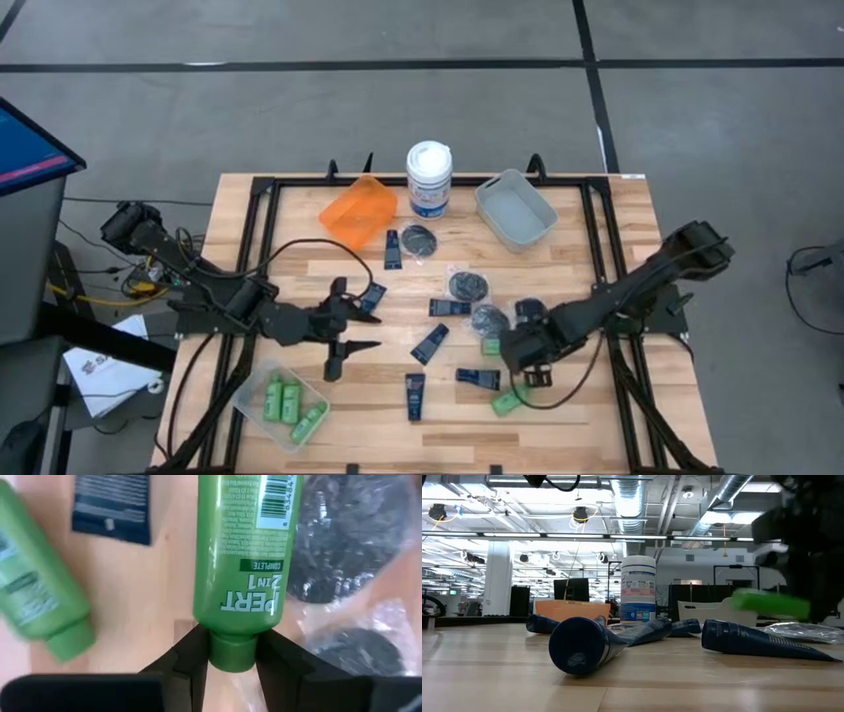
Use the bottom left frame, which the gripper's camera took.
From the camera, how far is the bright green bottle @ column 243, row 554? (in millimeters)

74 mm

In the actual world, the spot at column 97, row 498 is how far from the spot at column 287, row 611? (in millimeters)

130 mm

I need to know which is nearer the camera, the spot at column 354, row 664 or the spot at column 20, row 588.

the spot at column 20, row 588

